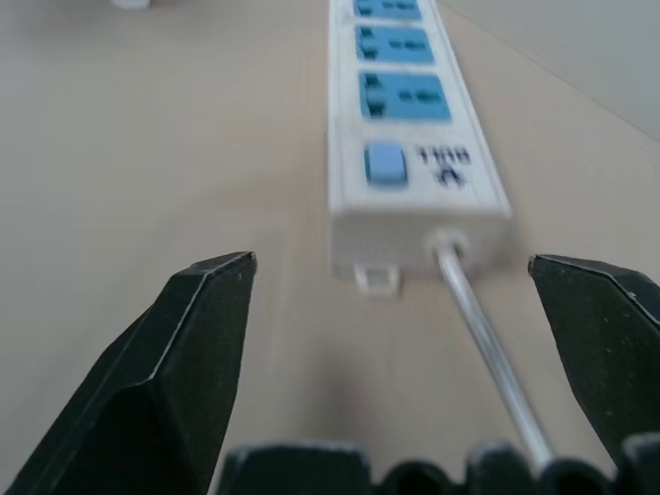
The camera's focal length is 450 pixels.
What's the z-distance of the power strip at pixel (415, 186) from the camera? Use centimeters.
14.7 centimeters

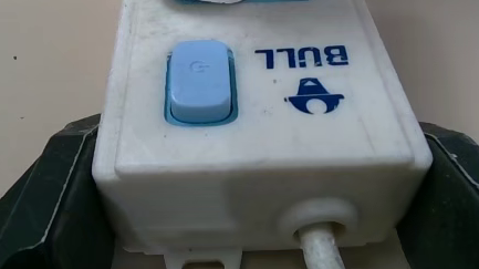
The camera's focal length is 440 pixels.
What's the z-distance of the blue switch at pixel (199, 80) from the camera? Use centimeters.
7.6 centimeters

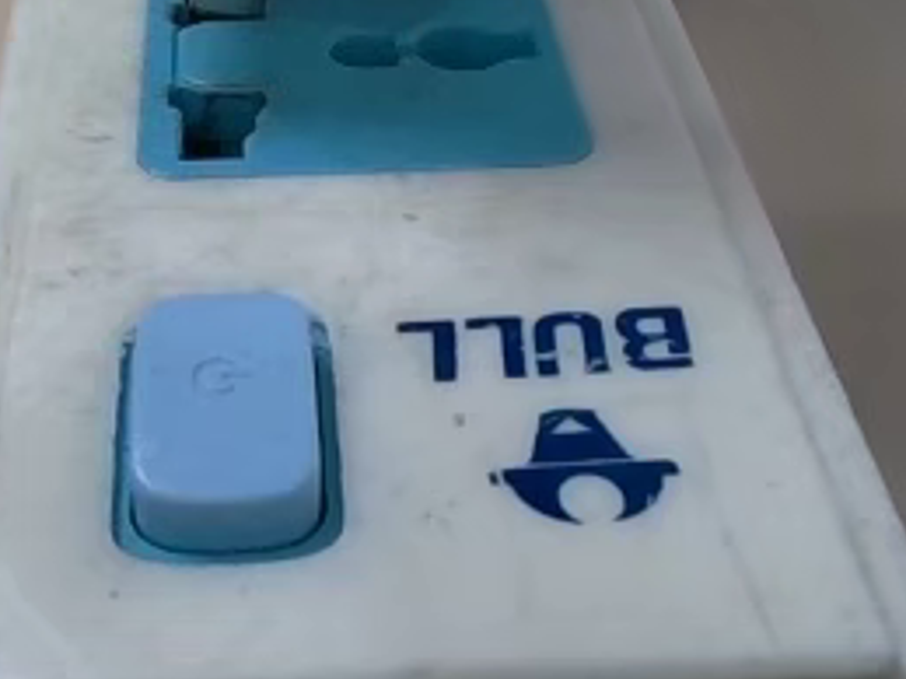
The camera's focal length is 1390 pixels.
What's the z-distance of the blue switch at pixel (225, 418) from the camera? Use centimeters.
7.6 centimeters

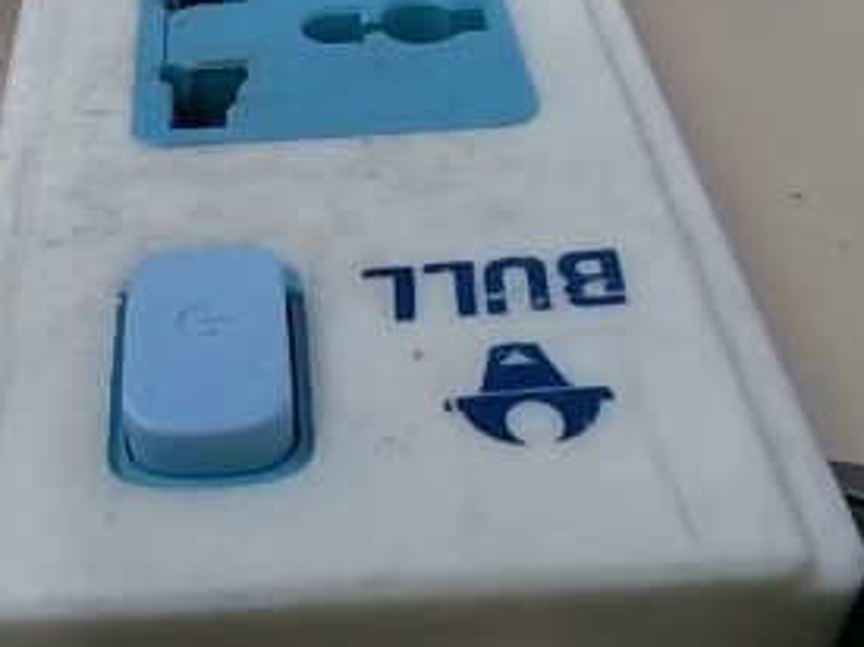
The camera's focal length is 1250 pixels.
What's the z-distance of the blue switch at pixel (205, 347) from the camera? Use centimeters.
7.7 centimeters

